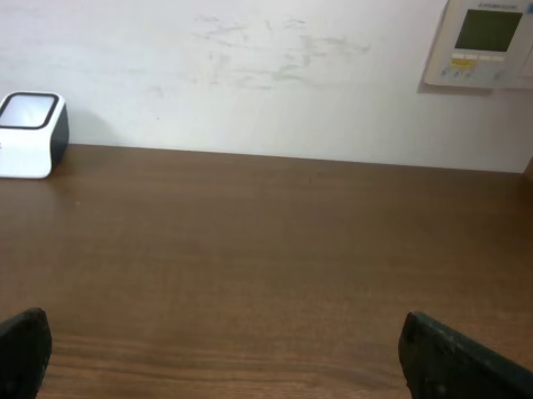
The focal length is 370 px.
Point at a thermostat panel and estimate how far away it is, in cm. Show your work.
Pixel: (496, 43)
Edge pixels: (436, 38), (531, 46)
Span in the image = sqrt((531 - 436)**2 + (46 - 38)**2) = 95 px
True span ~ 15.1 cm
Distance = focal length * true span / span in the image = 370 * 15.1 / 95 = 58.8 cm
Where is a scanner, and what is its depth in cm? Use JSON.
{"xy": [26, 137], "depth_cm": 47.8}
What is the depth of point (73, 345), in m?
0.28
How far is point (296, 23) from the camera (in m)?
0.54
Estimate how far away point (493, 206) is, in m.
0.54
